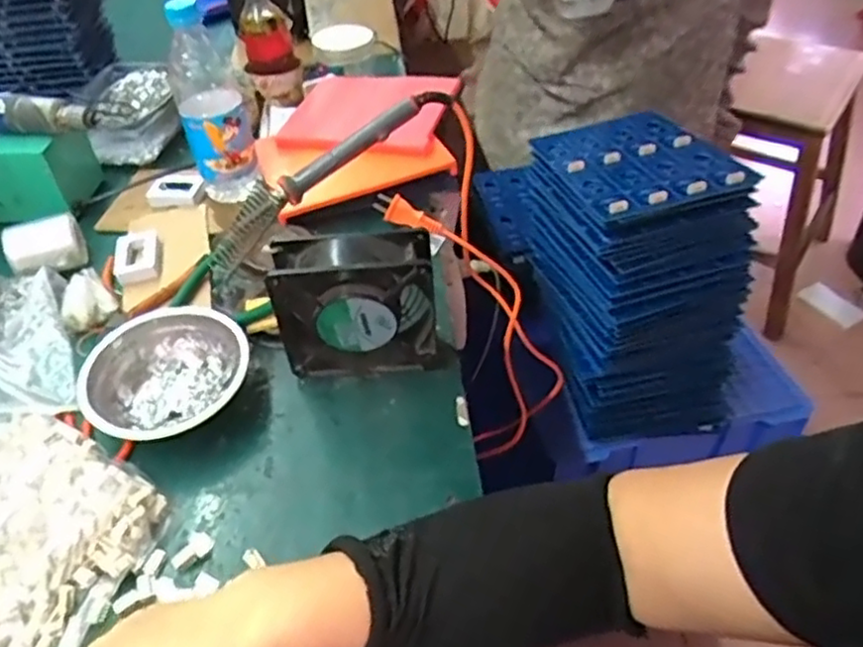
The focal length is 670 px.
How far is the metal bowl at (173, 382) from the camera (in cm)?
53.7
